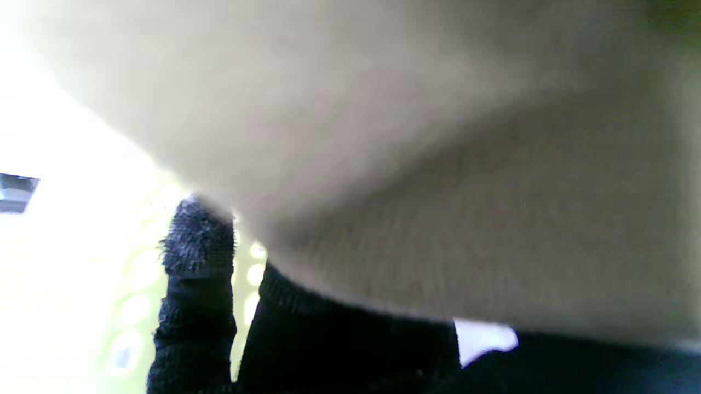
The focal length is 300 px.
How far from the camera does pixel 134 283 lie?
13.3 cm

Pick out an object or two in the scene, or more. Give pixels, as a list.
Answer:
- brown cloth (438, 192)

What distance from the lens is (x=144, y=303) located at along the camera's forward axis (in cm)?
13.2

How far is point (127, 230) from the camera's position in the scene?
0.144m

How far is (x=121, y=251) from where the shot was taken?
0.139 m

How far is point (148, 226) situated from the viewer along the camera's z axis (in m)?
0.145
